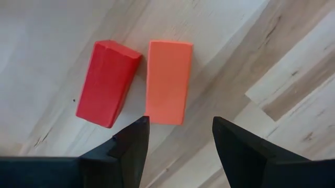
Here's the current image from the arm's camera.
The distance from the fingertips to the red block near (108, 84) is 0.058 metres.
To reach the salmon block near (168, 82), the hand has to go left.
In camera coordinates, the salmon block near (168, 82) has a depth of 0.117 metres.
